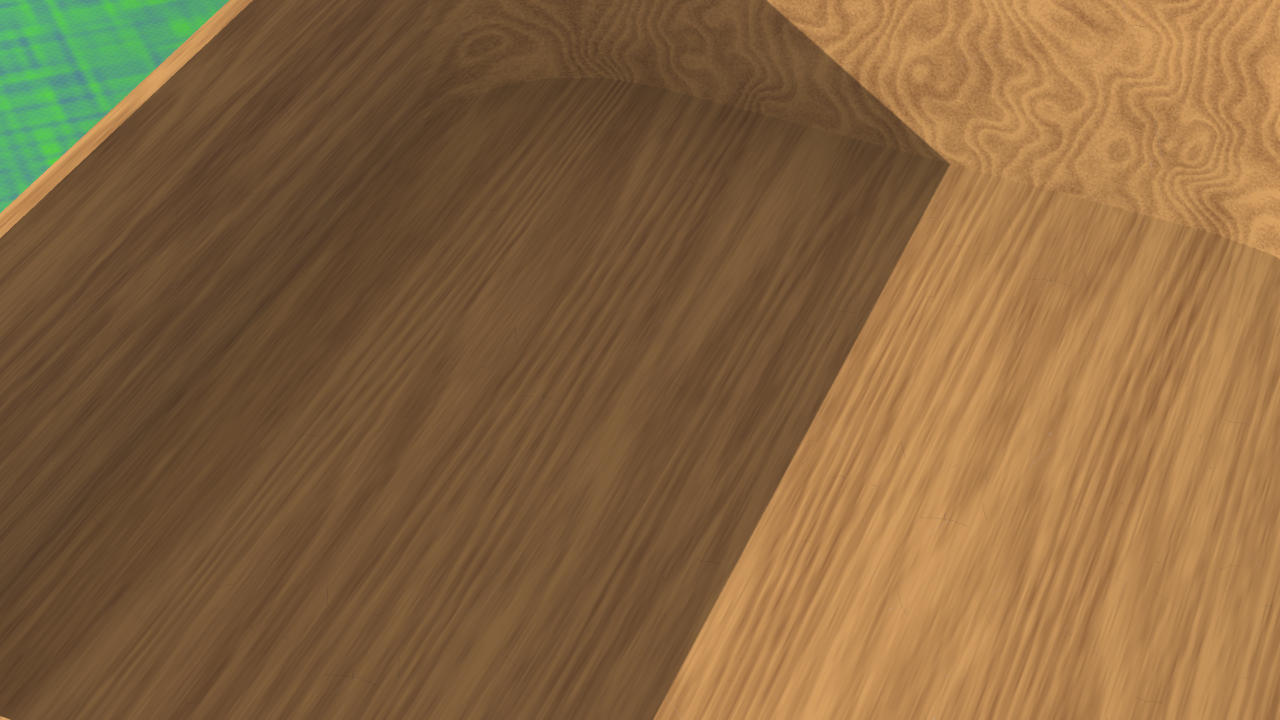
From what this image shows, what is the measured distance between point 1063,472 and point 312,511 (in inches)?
4.70

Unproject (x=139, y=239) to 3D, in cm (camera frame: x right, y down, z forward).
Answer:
(-7.4, -1.8, 35.3)

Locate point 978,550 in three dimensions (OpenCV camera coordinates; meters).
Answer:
(0.052, 0.029, 0.367)

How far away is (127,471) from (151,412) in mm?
10

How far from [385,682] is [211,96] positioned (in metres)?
0.094

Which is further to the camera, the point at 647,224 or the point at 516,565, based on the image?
the point at 647,224

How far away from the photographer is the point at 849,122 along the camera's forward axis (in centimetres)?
45.2

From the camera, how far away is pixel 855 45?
0.441 meters

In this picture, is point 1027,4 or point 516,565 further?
point 1027,4

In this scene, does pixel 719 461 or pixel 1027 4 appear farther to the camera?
pixel 1027 4

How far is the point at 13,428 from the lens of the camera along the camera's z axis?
0.334 m

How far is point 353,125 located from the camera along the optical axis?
417 mm

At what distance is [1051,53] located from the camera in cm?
42.7

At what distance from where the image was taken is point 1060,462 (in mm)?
384

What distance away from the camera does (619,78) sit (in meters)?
0.464

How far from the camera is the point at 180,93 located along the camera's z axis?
0.353m

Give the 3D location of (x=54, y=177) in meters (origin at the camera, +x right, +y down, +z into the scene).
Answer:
(-0.080, -0.025, 0.327)

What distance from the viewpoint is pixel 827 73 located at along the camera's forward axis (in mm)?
447

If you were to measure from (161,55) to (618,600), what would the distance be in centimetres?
17.4

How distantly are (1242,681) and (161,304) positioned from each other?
0.172 m

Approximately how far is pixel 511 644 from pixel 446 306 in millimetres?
80
